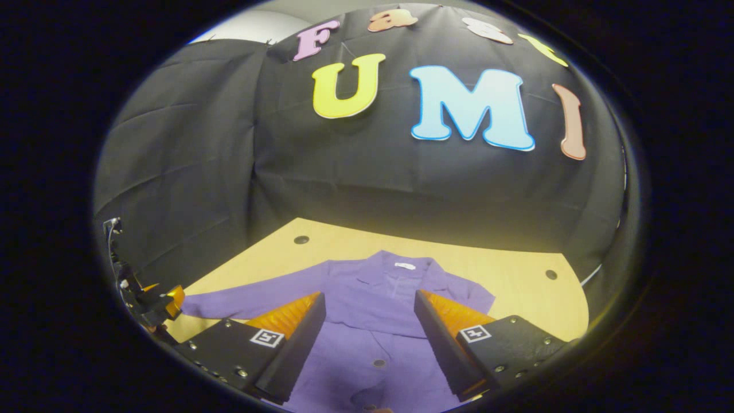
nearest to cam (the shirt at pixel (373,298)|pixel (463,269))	The shirt at pixel (373,298)
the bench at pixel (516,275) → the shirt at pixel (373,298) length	39.7 cm
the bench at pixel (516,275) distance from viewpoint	35.2 cm
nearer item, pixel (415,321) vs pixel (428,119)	Pixel (415,321)
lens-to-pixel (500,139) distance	36.0 cm
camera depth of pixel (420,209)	55.0 cm
